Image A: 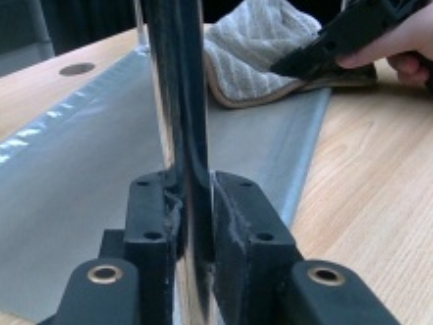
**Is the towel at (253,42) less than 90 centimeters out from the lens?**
yes

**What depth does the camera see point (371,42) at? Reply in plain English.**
The distance between the lens and point (371,42) is 37.0 centimeters.

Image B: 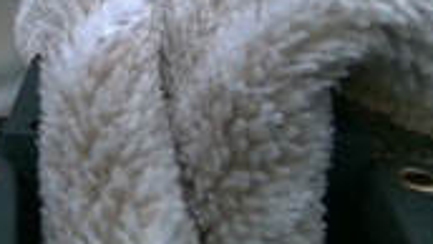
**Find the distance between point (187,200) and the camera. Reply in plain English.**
From where the picture was taken, point (187,200) is about 7.4 centimeters away.

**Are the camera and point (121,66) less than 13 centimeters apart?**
yes

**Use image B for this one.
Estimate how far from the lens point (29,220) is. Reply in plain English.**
Point (29,220) has a depth from the camera of 7.4 centimeters.

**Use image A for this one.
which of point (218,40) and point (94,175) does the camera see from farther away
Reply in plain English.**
Of point (218,40) and point (94,175), the camera is farther from point (218,40).

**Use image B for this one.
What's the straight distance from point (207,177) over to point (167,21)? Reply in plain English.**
From point (207,177) to point (167,21) it is 2.2 centimeters.

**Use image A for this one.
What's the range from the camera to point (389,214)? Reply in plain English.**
By my estimate, point (389,214) is 27.5 centimeters from the camera.

